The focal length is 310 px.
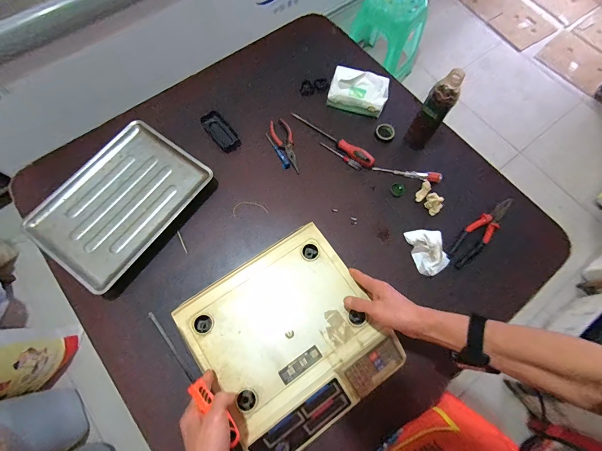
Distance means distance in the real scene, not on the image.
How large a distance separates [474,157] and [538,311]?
1028 mm

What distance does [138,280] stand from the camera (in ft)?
2.118

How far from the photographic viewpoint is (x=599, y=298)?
1268mm

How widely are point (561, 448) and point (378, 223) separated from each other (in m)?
1.077

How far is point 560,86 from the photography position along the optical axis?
1.798m

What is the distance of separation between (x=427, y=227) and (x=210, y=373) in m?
0.543

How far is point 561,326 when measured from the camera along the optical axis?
4.053 feet

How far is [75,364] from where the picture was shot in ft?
4.034

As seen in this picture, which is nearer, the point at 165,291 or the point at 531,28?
the point at 165,291

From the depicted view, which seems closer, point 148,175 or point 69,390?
point 148,175

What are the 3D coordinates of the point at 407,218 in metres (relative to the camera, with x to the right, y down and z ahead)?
(0.248, -0.015, 0.721)

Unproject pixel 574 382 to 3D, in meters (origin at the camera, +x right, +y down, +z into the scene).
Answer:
(0.323, 0.185, 0.365)

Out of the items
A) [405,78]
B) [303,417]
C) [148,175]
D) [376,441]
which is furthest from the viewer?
[405,78]

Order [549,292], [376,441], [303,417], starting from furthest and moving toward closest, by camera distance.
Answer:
[549,292], [376,441], [303,417]

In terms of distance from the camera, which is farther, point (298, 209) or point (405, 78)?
point (405, 78)

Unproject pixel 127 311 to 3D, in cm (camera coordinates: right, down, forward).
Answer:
(-35.5, 17.5, 63.2)

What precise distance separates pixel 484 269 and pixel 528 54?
1.886 m

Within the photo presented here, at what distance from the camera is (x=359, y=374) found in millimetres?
557

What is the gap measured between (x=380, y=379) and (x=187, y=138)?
0.692m

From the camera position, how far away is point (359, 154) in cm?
74.4

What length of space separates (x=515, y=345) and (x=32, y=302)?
1.805 metres

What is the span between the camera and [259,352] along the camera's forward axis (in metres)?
0.546

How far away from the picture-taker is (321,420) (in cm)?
54.6
